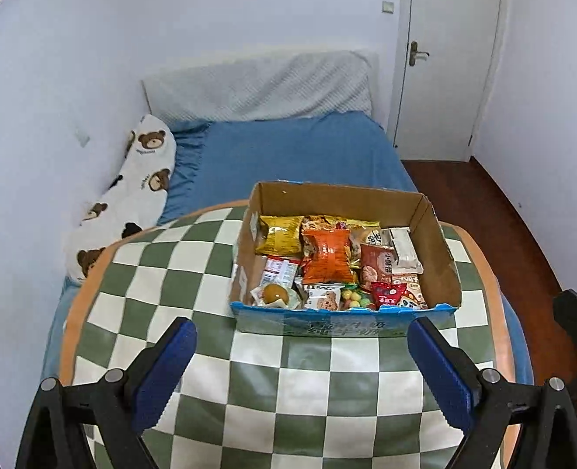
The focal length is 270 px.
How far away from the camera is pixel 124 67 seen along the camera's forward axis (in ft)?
3.847

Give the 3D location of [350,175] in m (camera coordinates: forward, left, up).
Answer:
(1.205, -0.287, 0.272)

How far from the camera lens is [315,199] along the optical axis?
51.5 cm

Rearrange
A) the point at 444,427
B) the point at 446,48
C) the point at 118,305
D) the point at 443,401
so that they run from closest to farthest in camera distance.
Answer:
the point at 443,401 < the point at 444,427 < the point at 118,305 < the point at 446,48

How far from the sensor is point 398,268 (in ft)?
1.543

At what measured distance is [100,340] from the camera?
15.41 inches

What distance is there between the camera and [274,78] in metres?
1.478

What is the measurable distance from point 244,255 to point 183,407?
0.274 m

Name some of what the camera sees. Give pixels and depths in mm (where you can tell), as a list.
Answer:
- bear-print bolster (133, 194): 1123 mm
- reddish-brown pouch (377, 262): 446 mm
- clear-wrapped brown bun (275, 293)
- orange crinkled bag (328, 253): 425 mm
- white wrapped bar (404, 246): 486 mm
- green-and-white checked cloth (308, 416): 344 mm

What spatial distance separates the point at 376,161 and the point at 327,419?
120.5cm

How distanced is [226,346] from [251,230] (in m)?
0.204

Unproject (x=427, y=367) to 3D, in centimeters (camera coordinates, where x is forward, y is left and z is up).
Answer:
(8.7, -5.5, -5.3)

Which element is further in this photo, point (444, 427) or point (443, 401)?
point (444, 427)

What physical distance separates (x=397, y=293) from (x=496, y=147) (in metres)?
2.111

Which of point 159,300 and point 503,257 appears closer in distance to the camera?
point 159,300

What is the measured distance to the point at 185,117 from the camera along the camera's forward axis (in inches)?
62.60

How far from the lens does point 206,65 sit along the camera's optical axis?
139.1cm

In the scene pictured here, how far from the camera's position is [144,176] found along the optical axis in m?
1.198
